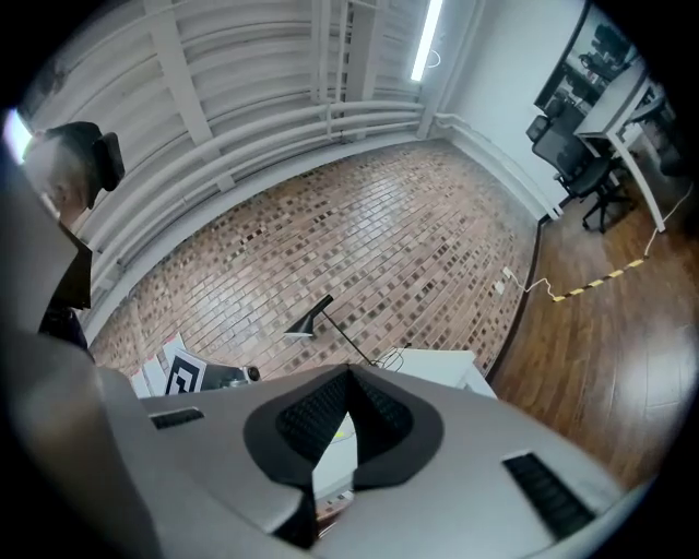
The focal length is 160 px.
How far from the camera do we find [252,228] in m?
1.128

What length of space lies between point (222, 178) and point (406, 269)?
1.649 m

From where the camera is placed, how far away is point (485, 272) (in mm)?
1168

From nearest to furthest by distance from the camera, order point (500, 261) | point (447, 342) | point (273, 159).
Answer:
point (447, 342) < point (500, 261) < point (273, 159)

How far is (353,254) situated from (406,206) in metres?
0.717

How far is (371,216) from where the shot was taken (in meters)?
1.263

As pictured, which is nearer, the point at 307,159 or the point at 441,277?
the point at 441,277

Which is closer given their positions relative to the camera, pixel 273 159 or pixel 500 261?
pixel 500 261

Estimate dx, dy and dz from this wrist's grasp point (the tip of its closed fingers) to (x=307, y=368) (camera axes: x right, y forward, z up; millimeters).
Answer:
(-216, 717, -450)

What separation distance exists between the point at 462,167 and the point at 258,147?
2.577 metres

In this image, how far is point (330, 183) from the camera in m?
1.378

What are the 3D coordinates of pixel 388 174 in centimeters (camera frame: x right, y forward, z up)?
(41.8, 152.3, 107.0)

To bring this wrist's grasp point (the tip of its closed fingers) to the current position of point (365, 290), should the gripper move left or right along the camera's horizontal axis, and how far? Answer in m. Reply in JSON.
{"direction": "right", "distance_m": 0.115}

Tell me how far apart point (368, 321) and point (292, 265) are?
0.600 meters

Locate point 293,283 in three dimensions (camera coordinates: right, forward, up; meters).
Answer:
(-0.343, 1.000, -0.040)

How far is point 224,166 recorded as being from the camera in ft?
3.403

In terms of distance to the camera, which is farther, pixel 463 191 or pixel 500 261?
pixel 463 191

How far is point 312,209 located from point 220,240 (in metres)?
0.773

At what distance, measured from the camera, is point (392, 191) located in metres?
1.414

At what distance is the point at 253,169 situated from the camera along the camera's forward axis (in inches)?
53.05

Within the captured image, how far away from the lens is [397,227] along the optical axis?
124.4 cm

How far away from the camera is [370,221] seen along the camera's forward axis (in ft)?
4.080

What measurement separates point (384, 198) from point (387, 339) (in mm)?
1160

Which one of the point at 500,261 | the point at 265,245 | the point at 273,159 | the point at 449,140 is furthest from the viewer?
the point at 449,140

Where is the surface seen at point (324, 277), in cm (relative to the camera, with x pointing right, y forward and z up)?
(-14.6, 103.3, -0.6)

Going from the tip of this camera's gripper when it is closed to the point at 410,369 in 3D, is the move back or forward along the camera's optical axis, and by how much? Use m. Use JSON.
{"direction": "forward", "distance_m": 0.418}

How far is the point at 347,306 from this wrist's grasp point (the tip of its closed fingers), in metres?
0.880
